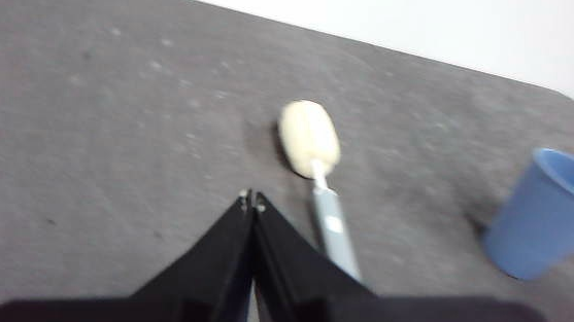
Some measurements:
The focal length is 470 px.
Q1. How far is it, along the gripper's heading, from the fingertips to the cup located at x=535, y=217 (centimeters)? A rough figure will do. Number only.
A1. 24

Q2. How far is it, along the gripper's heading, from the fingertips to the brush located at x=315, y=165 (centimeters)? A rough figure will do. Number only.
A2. 28

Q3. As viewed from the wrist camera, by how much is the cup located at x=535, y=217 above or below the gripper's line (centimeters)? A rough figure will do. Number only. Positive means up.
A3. -16

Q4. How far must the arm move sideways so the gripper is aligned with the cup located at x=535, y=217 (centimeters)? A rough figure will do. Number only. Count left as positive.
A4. -25

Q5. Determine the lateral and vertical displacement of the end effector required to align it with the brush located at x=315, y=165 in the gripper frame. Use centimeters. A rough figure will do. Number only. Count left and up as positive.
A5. [-6, -13]

